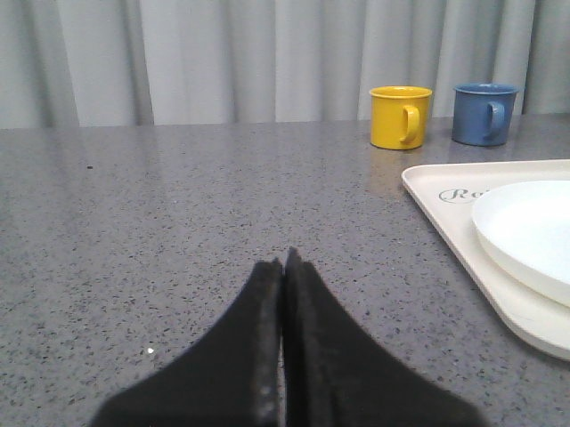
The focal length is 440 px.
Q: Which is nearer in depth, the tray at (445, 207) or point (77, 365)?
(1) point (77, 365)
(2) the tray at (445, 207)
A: (1)
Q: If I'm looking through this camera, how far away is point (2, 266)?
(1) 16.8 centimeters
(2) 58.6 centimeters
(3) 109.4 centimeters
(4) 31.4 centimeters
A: (4)
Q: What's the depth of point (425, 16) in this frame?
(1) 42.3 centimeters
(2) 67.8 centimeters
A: (2)
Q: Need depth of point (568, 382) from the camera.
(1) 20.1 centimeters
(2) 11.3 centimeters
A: (1)
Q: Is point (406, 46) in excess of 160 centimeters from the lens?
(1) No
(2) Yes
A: (1)
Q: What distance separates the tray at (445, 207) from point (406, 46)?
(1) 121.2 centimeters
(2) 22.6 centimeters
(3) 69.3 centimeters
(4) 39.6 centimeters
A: (4)
